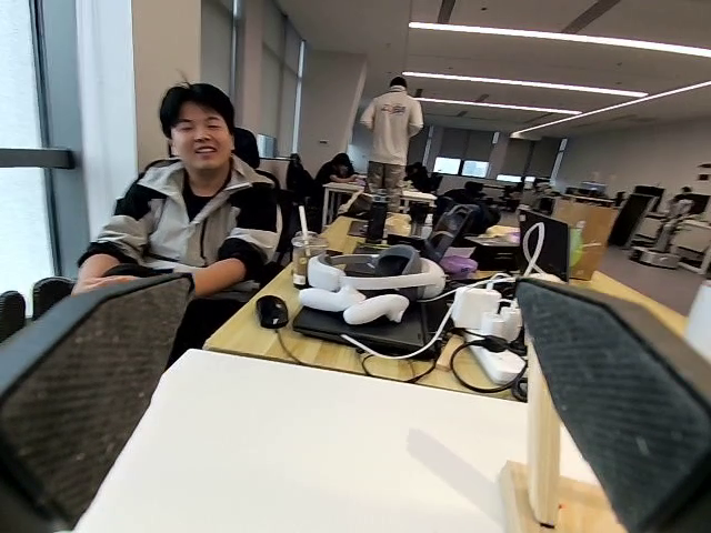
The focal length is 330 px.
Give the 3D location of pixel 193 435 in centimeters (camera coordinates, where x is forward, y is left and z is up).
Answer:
(37.2, 17.7, -17.5)

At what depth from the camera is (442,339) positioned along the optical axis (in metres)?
0.651

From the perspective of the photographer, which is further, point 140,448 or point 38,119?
point 38,119

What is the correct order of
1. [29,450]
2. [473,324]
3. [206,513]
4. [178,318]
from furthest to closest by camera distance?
1. [473,324]
2. [206,513]
3. [178,318]
4. [29,450]

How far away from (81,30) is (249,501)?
58.35 inches

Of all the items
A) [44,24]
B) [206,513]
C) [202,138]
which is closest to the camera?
[206,513]

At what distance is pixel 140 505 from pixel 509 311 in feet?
1.922

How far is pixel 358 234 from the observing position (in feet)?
5.091

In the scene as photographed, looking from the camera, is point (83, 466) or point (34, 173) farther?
point (34, 173)

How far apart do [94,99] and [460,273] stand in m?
1.349

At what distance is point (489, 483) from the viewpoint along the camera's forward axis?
35.6 centimetres

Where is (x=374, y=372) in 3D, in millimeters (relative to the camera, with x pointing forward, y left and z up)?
(530, -32, -150)

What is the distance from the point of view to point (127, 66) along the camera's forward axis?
3.643 ft

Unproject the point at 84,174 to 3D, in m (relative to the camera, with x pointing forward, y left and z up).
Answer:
(1.214, 0.973, 0.369)

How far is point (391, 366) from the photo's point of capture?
55.2 centimetres

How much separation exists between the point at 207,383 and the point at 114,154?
112.4 centimetres

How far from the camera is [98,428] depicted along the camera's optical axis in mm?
59

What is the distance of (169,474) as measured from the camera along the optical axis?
1.072 feet

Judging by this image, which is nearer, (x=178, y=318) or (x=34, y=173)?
(x=178, y=318)

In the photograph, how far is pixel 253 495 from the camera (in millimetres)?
316

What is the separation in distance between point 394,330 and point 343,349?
0.104 m

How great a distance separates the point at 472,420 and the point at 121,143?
4.503 feet

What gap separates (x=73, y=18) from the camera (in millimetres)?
1089
